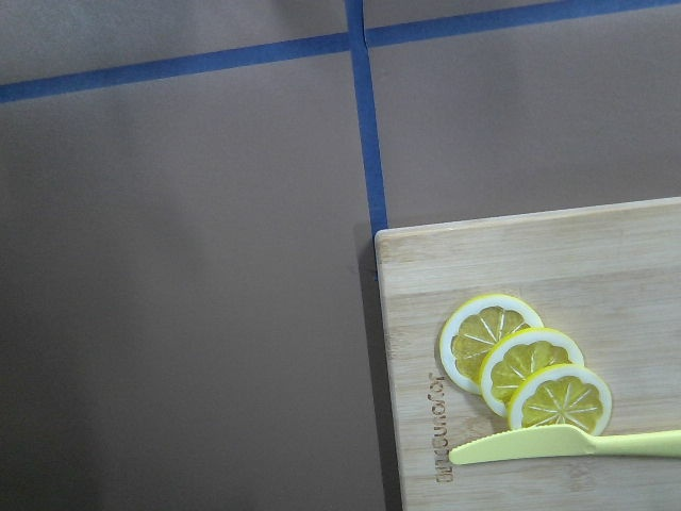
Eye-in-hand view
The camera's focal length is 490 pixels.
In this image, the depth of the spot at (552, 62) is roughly 10.7 inches.
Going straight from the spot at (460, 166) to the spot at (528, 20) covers 3.4 inches.
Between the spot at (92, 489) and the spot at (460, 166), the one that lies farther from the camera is the spot at (92, 489).
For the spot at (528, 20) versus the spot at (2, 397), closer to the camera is the spot at (528, 20).
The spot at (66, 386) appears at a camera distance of 12.5 inches.
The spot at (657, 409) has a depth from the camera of 11.2 inches.
